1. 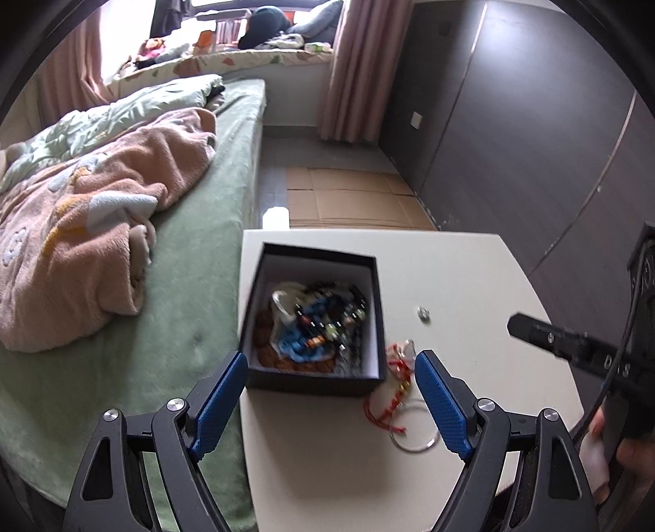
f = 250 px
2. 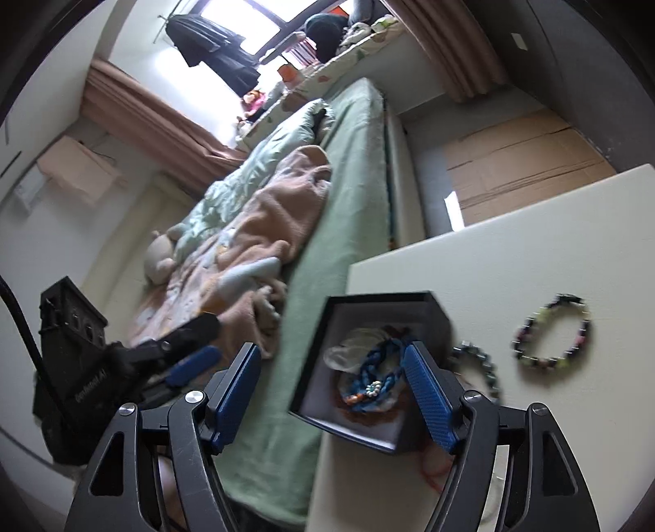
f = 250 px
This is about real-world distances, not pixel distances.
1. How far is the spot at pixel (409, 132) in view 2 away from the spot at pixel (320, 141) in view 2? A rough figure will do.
90 centimeters
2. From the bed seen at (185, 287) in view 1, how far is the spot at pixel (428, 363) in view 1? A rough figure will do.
Roughly 25 centimeters.
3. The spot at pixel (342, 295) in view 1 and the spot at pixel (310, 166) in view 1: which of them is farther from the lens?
I think the spot at pixel (310, 166) in view 1.
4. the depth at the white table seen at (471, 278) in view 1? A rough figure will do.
Depth: 31 centimeters.
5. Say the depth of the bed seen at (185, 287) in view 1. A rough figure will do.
That's 24 centimeters.
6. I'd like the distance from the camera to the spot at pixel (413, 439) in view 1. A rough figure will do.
Somewhere near 18 centimeters.
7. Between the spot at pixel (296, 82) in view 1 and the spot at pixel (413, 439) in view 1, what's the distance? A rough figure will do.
That's roughly 175 centimeters.
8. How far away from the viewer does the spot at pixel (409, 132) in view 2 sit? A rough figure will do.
About 131 centimeters.
